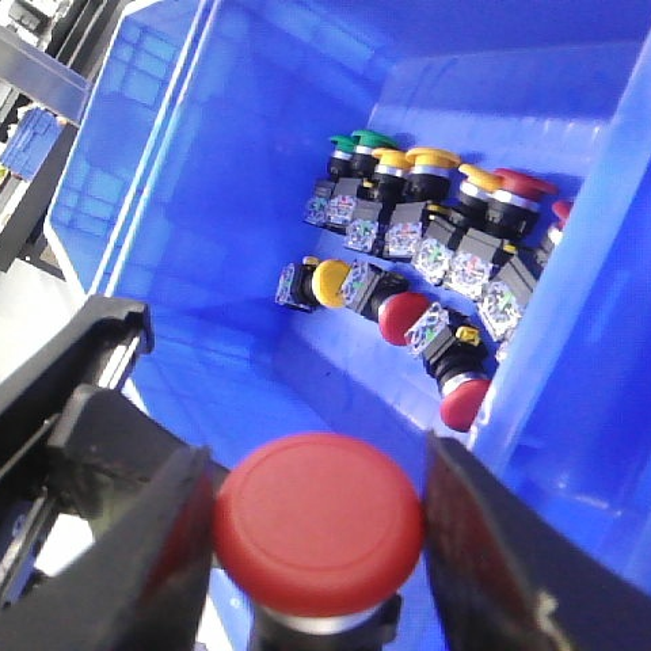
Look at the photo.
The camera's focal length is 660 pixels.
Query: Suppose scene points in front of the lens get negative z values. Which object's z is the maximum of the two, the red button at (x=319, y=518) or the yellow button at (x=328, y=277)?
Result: the red button
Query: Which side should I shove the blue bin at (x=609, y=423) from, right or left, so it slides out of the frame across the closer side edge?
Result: left
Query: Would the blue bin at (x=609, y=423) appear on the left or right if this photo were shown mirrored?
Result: left
